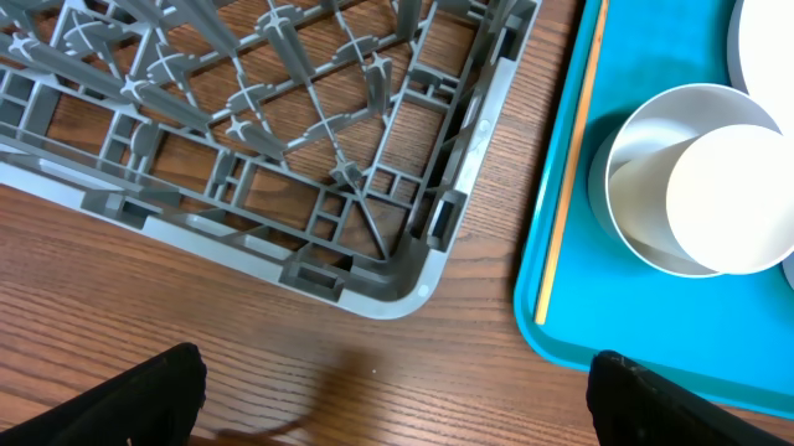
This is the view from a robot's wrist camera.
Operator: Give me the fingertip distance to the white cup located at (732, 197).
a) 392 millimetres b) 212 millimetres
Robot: b
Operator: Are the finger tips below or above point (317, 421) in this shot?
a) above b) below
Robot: a
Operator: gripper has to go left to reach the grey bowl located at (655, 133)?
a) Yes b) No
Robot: b
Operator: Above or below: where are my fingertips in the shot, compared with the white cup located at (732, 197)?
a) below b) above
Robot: a
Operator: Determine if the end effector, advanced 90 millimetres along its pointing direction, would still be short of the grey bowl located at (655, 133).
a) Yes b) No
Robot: a
